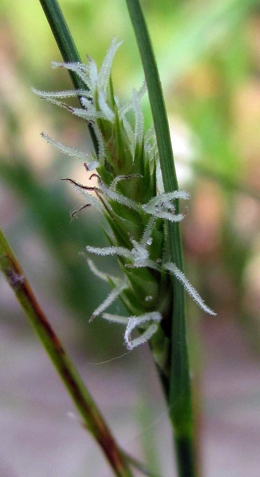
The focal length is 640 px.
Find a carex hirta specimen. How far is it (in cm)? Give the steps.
Position in the image: (127, 205)
Edges: (91, 59), (164, 374)
Size in pixels = √((164 - 91)² + (374 - 59)²) = 323 px
Real size ≈ 2.1 cm
Distance = focal length · real size / size in pixels = 640 · 2.1 / 323 = 4.2 cm
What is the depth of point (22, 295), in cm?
4.7
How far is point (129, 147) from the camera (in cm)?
4.1
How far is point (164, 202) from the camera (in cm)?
4.0
